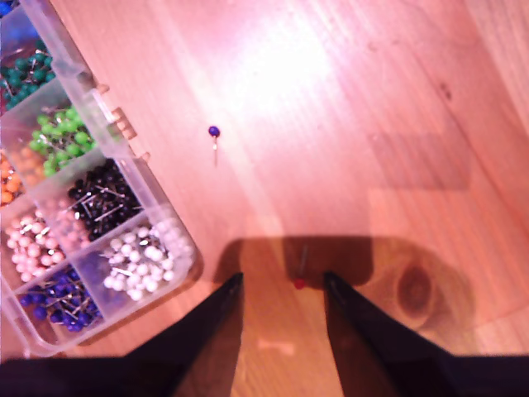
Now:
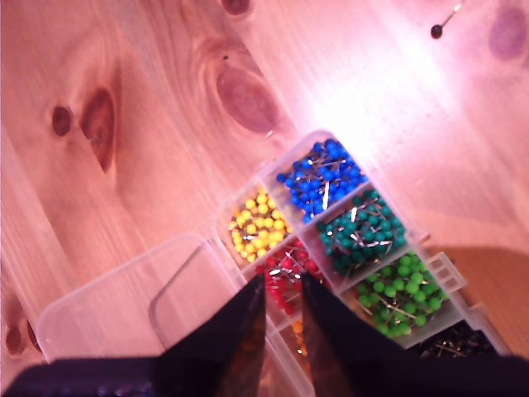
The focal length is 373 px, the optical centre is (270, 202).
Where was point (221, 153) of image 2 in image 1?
out of view
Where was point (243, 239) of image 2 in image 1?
out of view
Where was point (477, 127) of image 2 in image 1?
out of view
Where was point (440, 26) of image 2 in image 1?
out of view
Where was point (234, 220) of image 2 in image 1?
out of view
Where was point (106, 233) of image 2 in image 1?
out of view
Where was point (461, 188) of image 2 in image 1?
[137, 41]
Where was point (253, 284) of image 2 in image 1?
on the gripper
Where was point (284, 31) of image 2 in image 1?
out of view
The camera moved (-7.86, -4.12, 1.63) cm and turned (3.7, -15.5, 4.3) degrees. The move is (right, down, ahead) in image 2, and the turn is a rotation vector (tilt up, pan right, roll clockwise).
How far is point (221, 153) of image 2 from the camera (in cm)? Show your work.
In image 1: out of view, so can't triangulate
Estimated depth: about 16.1 cm
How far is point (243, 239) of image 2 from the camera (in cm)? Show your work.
In image 1: out of view, so can't triangulate
Estimated depth: about 15.0 cm
